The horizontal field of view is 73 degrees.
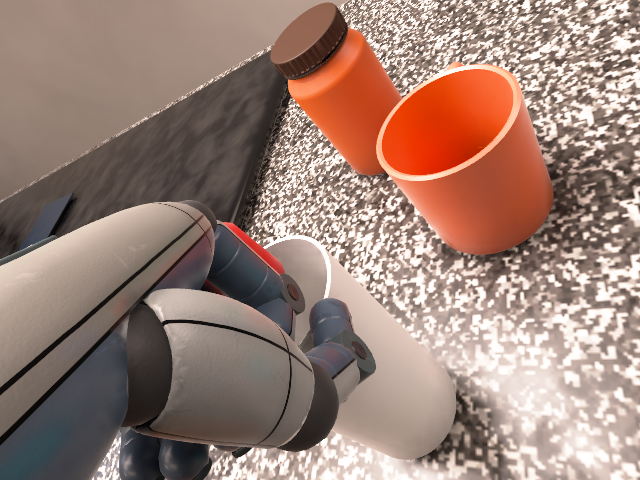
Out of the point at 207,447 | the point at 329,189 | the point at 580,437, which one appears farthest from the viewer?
the point at 329,189

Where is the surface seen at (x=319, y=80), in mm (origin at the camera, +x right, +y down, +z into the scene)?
(0, -124, 338)

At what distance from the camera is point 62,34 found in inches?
47.22

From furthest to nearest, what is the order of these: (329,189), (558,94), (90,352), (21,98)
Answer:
(21,98) → (329,189) → (558,94) → (90,352)

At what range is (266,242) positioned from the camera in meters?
0.465

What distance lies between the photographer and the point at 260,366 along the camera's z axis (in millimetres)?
88

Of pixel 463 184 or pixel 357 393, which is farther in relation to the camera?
pixel 463 184

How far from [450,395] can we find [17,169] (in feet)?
7.009

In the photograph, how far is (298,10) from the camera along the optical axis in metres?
1.018

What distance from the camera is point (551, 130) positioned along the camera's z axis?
1.080 feet

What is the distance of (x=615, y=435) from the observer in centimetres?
21.5

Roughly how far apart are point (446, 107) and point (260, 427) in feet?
0.885

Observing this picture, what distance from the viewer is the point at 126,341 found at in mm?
74

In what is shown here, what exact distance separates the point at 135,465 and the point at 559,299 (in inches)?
9.65

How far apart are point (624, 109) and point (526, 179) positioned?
4.51 inches

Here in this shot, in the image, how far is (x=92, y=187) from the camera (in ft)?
2.723

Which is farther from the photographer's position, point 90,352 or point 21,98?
point 21,98

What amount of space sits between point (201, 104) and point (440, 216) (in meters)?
0.558

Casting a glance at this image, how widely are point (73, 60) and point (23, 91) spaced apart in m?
0.296

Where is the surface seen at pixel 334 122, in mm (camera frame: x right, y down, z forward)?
(12, -99, 365)

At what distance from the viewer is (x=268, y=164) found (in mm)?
548

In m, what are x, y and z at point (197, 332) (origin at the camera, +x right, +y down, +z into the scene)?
(-0.023, 0.017, 0.081)

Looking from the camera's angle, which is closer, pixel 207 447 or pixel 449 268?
pixel 207 447
